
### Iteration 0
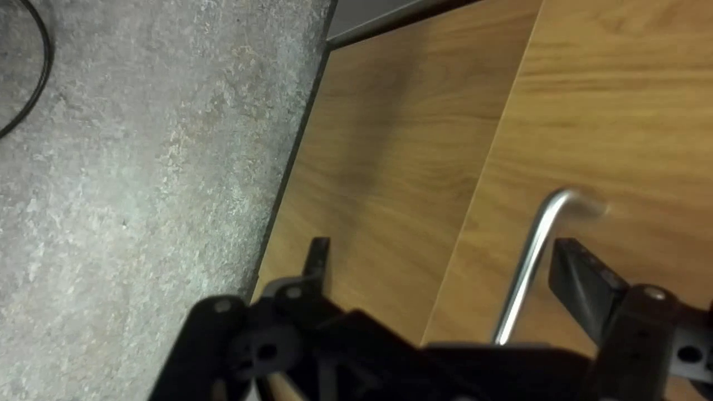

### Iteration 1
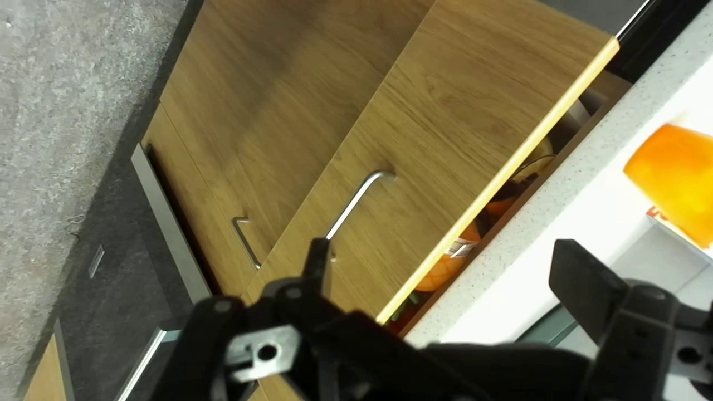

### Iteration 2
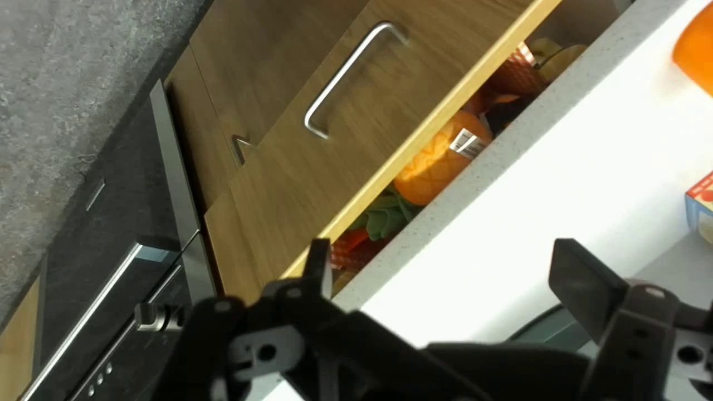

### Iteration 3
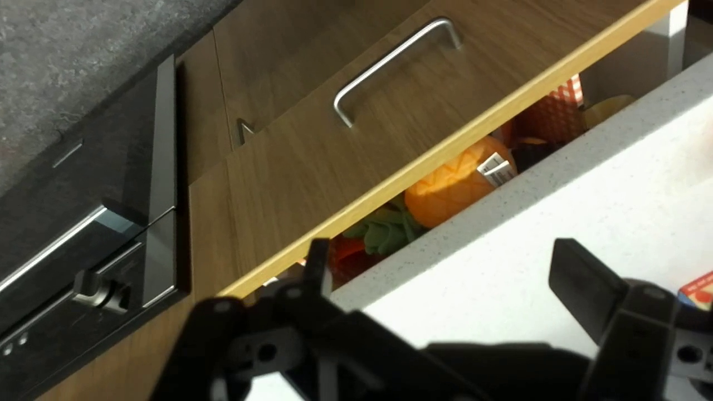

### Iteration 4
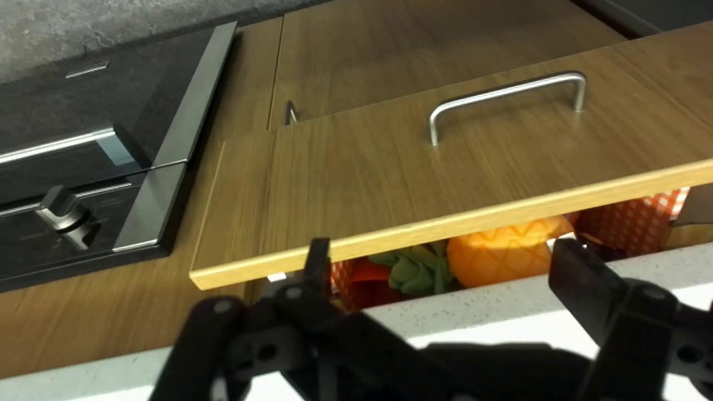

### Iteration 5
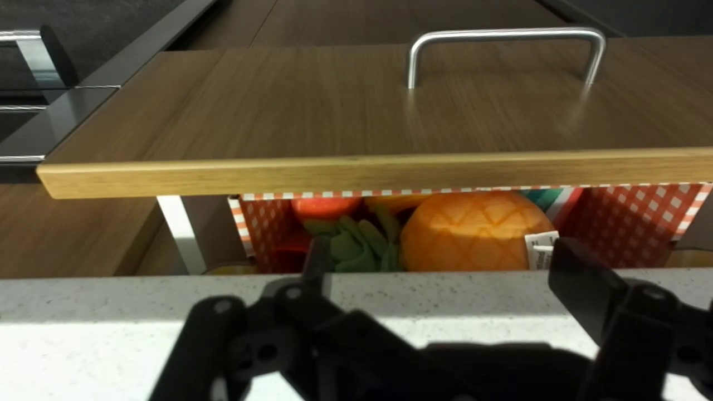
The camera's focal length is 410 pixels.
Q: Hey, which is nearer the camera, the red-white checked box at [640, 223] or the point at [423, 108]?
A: the point at [423, 108]
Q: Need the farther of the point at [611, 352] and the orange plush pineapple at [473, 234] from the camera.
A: the orange plush pineapple at [473, 234]
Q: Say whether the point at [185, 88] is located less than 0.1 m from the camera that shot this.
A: no
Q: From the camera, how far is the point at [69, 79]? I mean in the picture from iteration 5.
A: roughly 0.392 m
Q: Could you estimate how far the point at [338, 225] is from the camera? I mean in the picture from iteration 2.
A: roughly 0.317 m
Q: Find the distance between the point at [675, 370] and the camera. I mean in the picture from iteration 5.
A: roughly 0.115 m
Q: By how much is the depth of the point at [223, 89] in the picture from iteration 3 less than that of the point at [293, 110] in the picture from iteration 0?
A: 0.222 m
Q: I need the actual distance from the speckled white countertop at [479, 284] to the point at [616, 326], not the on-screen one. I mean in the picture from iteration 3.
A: roughly 0.241 m
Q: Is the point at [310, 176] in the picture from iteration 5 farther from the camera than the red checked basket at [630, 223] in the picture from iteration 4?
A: no
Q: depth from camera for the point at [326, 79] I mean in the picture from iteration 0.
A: roughly 0.750 m
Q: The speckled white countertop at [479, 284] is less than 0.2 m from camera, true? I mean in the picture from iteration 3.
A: no
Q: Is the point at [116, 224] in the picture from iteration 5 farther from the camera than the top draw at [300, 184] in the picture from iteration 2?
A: no
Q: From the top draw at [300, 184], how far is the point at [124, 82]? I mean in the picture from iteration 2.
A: roughly 0.885 m
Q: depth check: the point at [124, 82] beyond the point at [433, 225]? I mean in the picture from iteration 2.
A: yes
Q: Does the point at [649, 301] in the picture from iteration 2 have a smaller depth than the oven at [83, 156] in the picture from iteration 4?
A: yes
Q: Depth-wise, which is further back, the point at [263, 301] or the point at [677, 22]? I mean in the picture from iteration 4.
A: the point at [677, 22]
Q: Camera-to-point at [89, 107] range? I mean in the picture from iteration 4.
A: roughly 0.639 m
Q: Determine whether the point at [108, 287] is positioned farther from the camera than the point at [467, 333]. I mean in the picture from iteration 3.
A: yes
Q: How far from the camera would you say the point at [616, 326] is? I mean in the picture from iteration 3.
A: roughly 0.093 m
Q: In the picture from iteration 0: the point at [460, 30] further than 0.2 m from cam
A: yes
